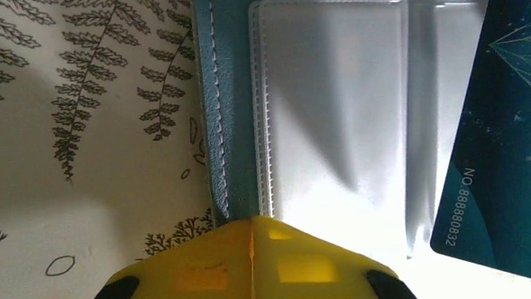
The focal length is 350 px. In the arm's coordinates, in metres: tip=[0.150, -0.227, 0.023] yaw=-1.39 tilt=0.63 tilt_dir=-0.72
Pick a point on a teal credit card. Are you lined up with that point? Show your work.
Teal credit card: pixel (483, 214)
Spot straight below the gripper: (235, 222)
Offset right in the picture ≈ 0.065 m
Offset up in the picture ≈ 0.000 m
Picture right, in the arm's axes = (cos(yaw), sin(yaw)) = (cos(-1.39), sin(-1.39)) = (0.180, -0.984)
Picture up, in the arm's axes = (-sin(yaw), cos(yaw)) = (0.984, 0.180)
Move = offset right × picture right + offset up × picture up = 0.065 × (0.180, -0.984) + 0.000 × (0.984, 0.180) = (0.012, -0.064) m
Target = tip + move = (0.150, -0.227) + (0.012, -0.064) = (0.162, -0.291) m
Distance to move = √(0.012² + (-0.064)²) = 0.065 m
Lined up (within 0.02 m)? 0.065 ≥ 0.02, so no
